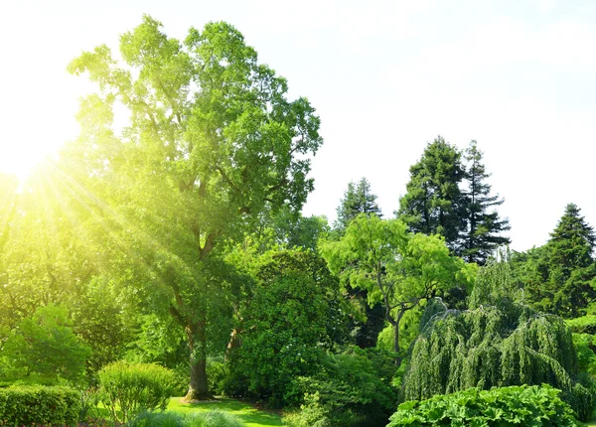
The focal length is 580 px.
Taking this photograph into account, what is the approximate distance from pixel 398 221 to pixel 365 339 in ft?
36.7

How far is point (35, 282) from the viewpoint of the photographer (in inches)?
969

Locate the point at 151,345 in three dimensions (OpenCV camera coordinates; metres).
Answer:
(-6.03, 5.42, 23.91)

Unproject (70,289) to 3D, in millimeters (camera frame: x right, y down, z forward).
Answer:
(-9709, 3236, 24719)

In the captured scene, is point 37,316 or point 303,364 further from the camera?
point 303,364

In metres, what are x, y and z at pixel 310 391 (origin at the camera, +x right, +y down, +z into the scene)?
(0.41, 5.90, 19.22)

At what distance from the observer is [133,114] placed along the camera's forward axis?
22.6m

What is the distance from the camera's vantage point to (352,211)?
5494 cm

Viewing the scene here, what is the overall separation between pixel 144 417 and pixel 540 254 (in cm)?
4397

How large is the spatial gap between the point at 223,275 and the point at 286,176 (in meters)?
4.88

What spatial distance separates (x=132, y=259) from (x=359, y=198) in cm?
3680

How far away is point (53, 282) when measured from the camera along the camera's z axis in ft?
80.9

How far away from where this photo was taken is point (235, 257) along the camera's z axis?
85.5 ft

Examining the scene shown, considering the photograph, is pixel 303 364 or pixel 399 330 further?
pixel 399 330

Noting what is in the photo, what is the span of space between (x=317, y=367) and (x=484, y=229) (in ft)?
98.4

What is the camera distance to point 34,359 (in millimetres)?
15406

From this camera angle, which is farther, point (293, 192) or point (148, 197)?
point (293, 192)

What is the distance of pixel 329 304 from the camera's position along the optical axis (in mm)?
24156

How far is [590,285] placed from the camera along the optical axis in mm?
38656

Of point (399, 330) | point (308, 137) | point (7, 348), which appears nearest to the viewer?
point (7, 348)

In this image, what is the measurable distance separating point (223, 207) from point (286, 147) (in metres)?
3.18

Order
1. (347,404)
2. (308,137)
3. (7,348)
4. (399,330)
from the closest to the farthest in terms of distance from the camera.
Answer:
(7,348) < (347,404) < (308,137) < (399,330)

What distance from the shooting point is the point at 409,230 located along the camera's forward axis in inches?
1827
